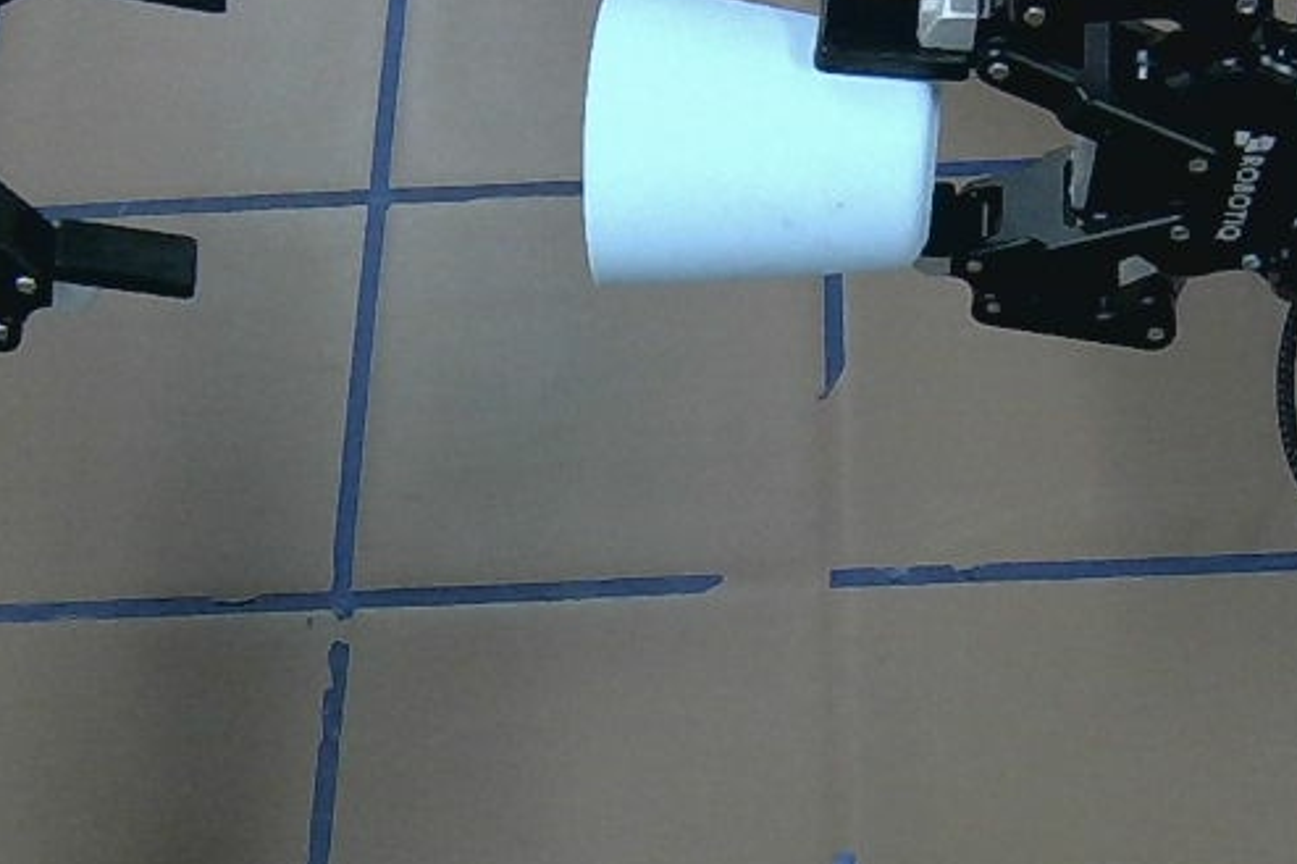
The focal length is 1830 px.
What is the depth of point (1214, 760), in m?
0.835
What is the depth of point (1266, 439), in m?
0.908
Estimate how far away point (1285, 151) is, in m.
0.455
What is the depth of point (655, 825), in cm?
83.7
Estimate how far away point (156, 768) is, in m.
0.864
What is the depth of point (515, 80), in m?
1.022
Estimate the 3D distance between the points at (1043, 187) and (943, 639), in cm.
38.9
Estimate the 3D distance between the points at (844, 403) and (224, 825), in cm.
36.1
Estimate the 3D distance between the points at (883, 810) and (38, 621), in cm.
42.4
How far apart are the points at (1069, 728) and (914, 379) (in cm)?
20.1
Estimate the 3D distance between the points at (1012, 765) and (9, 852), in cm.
46.4
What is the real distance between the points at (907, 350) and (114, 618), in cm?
41.5
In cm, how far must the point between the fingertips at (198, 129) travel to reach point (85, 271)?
5.3
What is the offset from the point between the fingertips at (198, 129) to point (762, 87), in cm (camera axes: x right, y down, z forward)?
15.6, 0.3, -5.3
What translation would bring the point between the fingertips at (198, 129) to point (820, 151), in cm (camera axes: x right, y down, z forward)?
17.0, 1.8, -5.1
